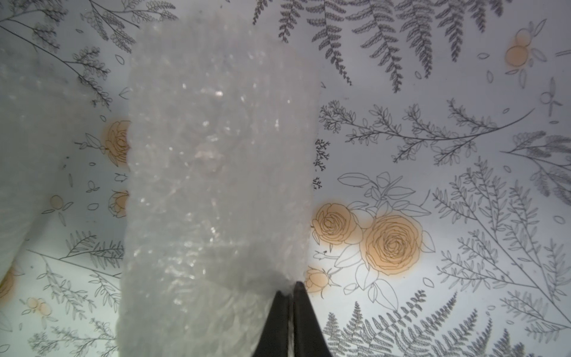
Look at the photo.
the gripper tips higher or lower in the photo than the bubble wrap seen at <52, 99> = lower
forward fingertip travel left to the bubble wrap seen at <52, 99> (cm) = 7.7
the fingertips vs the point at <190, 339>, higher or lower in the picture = higher
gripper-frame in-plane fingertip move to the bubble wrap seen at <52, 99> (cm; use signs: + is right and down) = -15.8, -7.3
